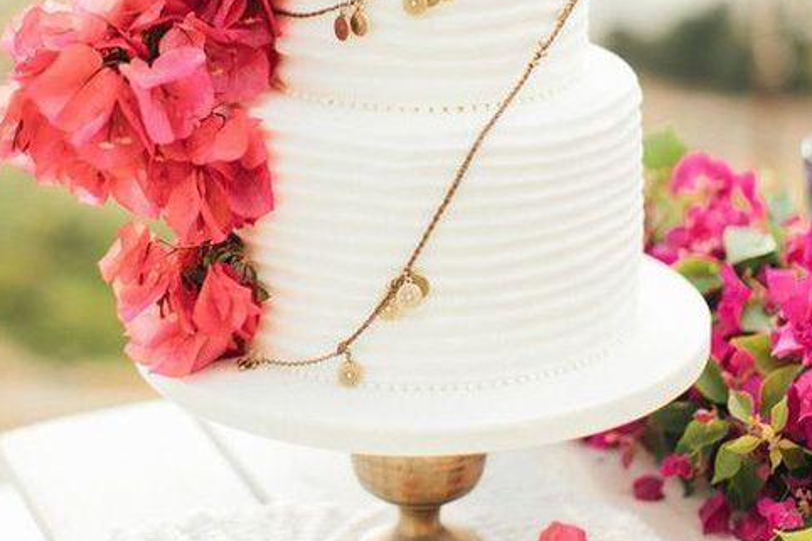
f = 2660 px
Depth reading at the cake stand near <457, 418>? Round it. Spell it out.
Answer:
One hundred twenty-one centimetres
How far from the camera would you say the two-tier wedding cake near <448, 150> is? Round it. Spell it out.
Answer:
One hundred twenty-two centimetres
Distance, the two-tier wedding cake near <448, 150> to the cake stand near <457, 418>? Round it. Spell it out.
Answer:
Twelve centimetres
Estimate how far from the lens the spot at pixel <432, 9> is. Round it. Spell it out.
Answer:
One hundred twenty-two centimetres
